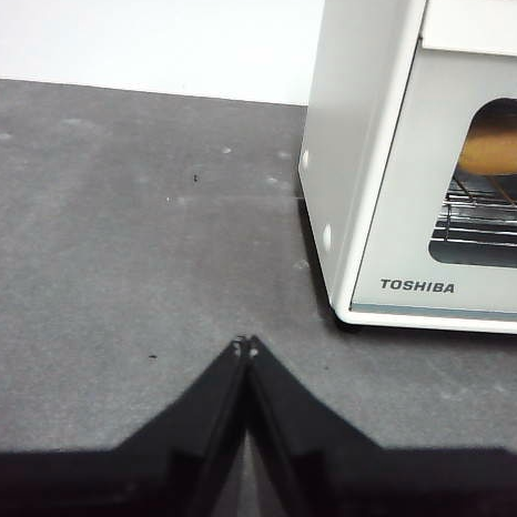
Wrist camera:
1. does the oven at (x=445, y=166) fall within 30 centimetres of gripper tips
Answer yes or no.
Yes.
